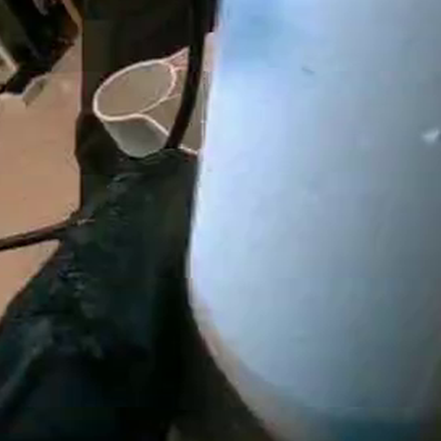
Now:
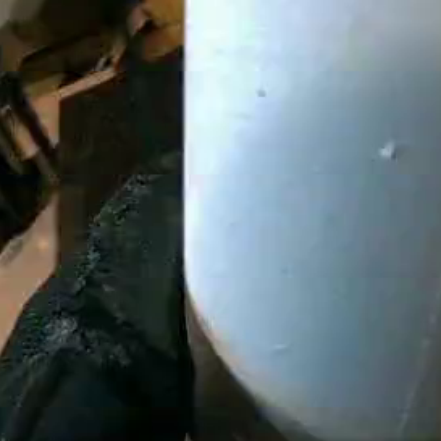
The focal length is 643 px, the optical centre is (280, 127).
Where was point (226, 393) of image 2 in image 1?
on the gripper
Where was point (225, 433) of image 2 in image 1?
on the gripper
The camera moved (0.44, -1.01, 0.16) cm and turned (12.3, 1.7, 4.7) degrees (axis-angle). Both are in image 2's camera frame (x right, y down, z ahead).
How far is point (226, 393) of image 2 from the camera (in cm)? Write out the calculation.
In image 1: it moves with the camera, so can't triangulate
Estimated depth ≈ 7.2 cm
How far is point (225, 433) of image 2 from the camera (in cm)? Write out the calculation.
In image 1: it moves with the camera, so can't triangulate
Estimated depth ≈ 7.6 cm
